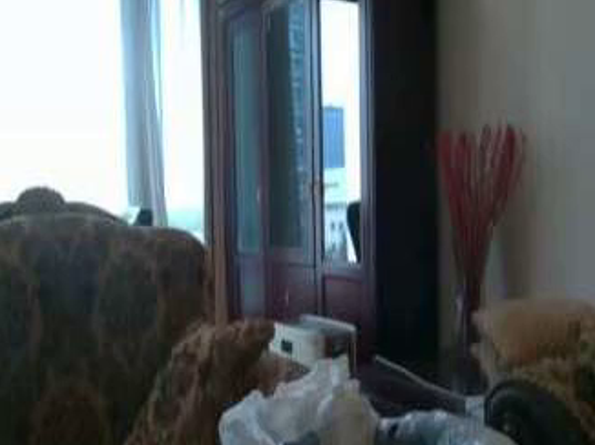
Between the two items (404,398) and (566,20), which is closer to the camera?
(404,398)

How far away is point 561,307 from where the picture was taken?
2.055 metres

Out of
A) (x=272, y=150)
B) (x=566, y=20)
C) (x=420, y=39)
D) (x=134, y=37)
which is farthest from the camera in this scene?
(x=134, y=37)

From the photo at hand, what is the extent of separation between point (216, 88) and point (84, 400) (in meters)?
2.701

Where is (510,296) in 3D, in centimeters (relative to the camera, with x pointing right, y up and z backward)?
(93.5, -24.4, -258.0)

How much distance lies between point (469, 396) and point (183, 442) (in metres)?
1.020

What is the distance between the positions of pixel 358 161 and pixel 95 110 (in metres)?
2.077

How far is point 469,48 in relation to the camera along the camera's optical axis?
280.0cm

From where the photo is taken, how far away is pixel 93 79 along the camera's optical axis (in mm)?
4038

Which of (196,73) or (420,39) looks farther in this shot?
(196,73)

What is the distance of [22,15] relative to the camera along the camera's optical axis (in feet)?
12.540

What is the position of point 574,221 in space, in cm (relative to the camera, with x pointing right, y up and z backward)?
(110.1, 0.2, -234.0)

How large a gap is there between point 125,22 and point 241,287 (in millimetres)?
1499

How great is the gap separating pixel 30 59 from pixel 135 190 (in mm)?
892

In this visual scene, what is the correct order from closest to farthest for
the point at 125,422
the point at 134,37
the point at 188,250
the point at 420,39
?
the point at 125,422 < the point at 188,250 < the point at 420,39 < the point at 134,37

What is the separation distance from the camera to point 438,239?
296.0 centimetres

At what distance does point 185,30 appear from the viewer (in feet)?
13.682

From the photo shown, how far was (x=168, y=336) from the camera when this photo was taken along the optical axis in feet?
6.102

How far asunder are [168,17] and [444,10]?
200.5 centimetres

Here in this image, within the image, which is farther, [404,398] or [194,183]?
[194,183]

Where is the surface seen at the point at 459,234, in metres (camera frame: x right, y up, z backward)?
(0.704, -0.040, -2.577)

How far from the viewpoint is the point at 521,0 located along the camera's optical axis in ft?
8.434

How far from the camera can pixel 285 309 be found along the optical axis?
3.379 meters
